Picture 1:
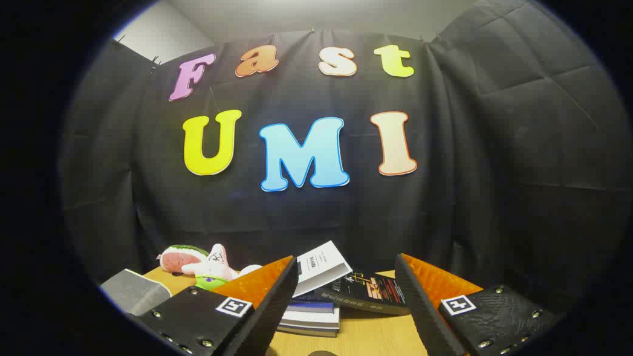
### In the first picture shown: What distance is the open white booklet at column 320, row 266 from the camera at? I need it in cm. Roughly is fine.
38 cm.

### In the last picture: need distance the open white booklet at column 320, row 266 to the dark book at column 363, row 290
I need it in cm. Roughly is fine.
12 cm.

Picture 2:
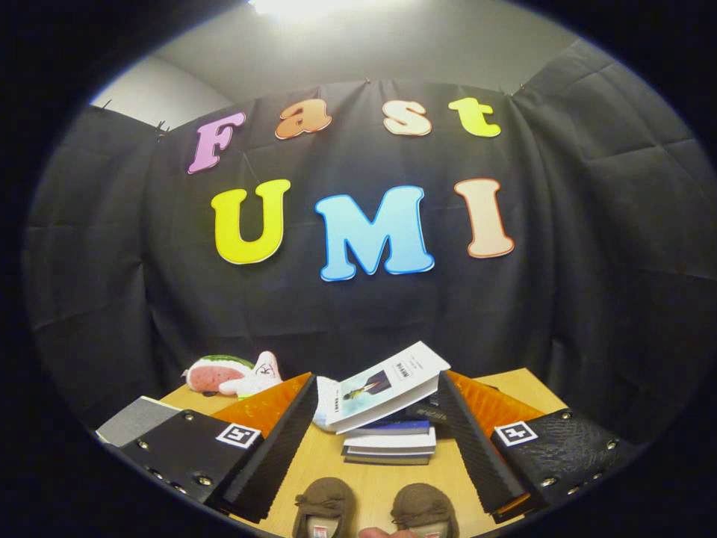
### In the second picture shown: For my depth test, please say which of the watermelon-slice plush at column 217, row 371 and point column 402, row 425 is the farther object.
The watermelon-slice plush at column 217, row 371.

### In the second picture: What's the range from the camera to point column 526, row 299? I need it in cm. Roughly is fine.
71 cm.

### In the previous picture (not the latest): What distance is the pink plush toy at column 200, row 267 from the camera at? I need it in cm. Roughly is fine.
51 cm.

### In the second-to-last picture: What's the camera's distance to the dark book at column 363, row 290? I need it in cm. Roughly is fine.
37 cm.

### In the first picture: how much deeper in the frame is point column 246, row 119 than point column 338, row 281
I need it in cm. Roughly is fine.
41 cm.

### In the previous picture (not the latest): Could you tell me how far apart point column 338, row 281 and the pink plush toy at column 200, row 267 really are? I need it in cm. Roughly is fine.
46 cm.

